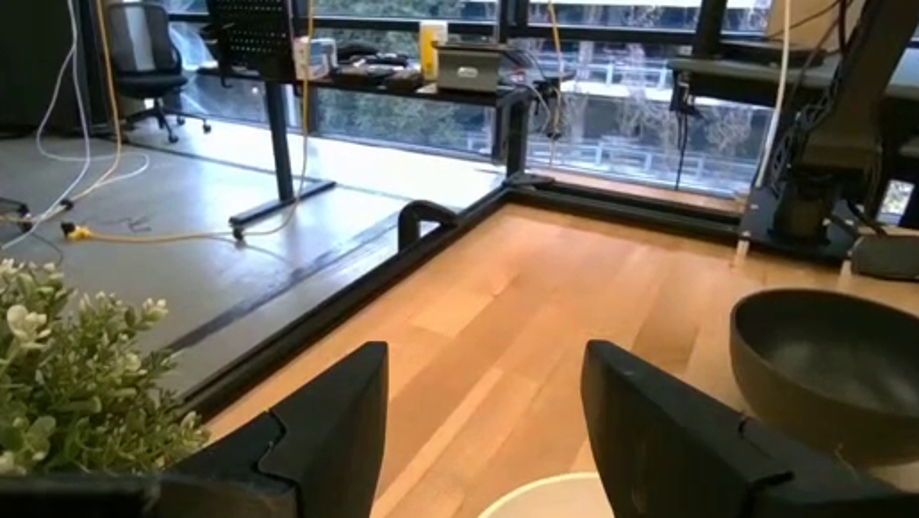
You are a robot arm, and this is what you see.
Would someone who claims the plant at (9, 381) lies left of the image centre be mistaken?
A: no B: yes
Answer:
A
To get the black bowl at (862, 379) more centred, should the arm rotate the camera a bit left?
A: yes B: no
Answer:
B
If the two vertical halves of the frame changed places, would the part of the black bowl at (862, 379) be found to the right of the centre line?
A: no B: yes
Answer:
A
